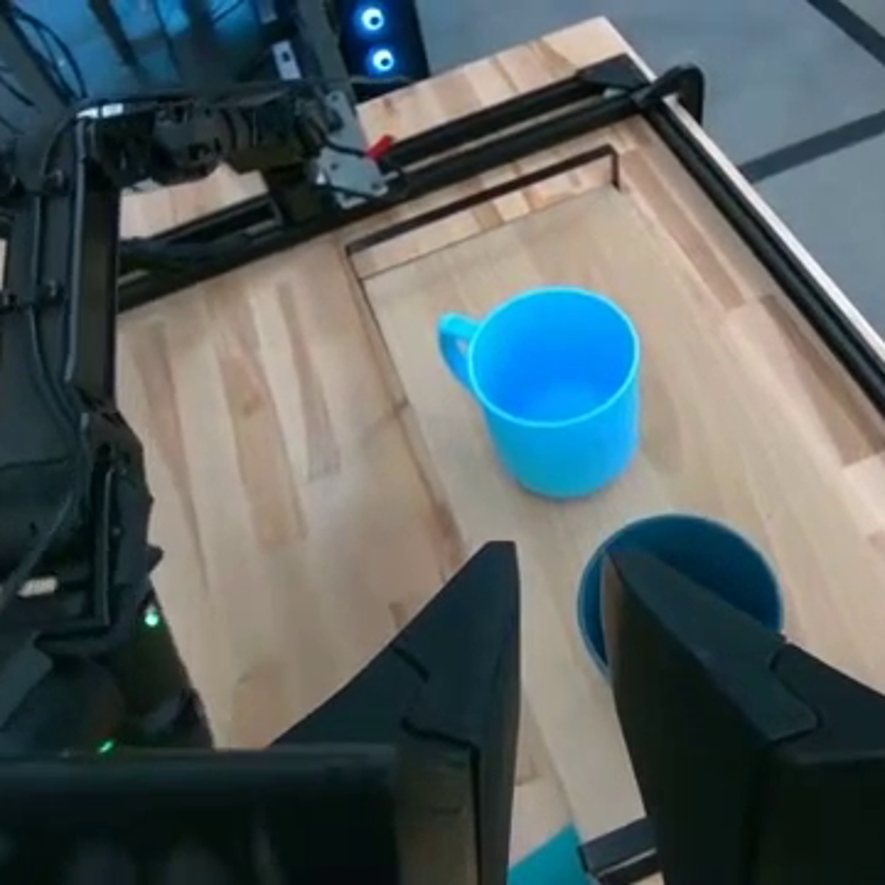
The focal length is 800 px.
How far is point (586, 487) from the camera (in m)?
0.447
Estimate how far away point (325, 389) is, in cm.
72.1
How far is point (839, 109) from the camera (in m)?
2.045
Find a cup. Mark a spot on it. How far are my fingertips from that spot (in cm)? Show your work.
Where the fingertips would meet: at (582, 579), depth: about 10.9 cm
Cup: at (542, 357), depth: about 44.7 cm
Forward = object depth - fingertip depth = 44.7 - 10.9 = 33.8 cm
Right of the fingertips: about 1.0 cm
Down from the fingertips: about -6.6 cm
Straight-line distance = sqrt(forward^2 + right^2 + down^2) = sqrt(33.8^2 + 1.0^2 + (-6.6)^2) = 34.5 cm
